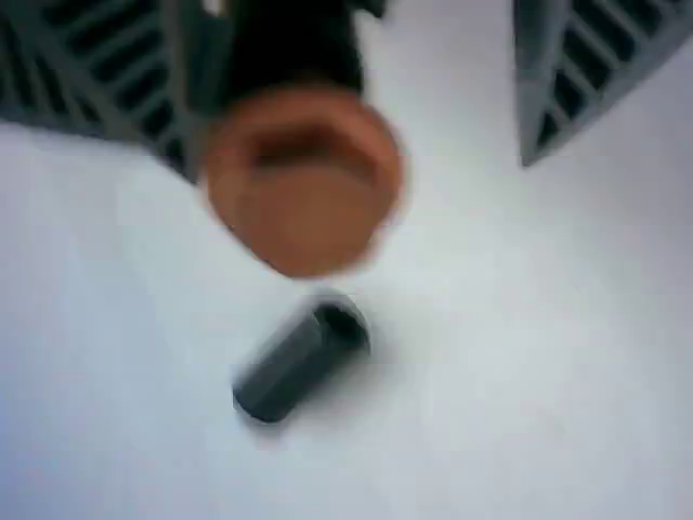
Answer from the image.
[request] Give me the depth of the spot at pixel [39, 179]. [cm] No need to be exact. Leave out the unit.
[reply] 24
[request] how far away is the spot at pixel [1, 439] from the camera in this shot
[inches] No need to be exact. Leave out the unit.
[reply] 8
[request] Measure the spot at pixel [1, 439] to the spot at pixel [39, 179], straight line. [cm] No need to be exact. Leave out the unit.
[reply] 12
